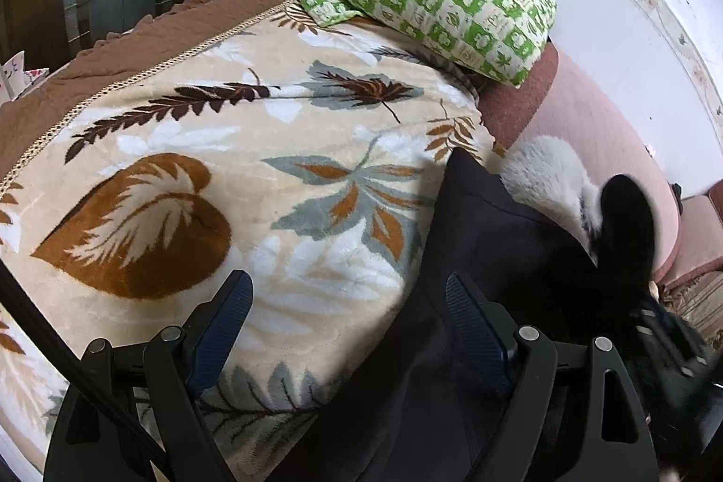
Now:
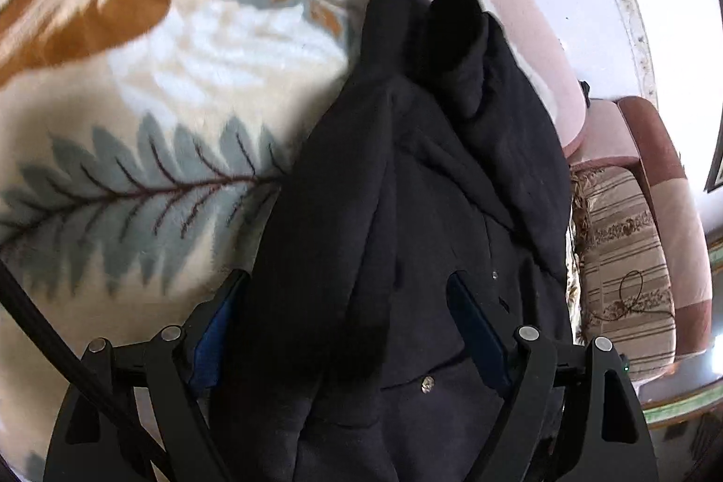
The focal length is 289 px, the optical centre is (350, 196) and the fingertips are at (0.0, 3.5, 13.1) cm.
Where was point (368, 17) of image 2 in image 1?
[436, 214]
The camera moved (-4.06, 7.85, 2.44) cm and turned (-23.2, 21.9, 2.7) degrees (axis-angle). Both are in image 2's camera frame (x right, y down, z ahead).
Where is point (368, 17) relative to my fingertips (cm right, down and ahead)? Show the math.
Match in image 1: (436, 214)
Lens distortion: too large to triangulate
Depth by eye ≈ 21.5 cm
Right of the camera ≈ 1.5 cm
Down from the camera ≈ -15.5 cm
Offset = (right, down, depth) − fingertips = (1.5, -15.5, 21.5) − (0.0, 3.5, 13.1) = (1.5, -19.0, 8.4) cm
Would closing now pinch that exact spot? no
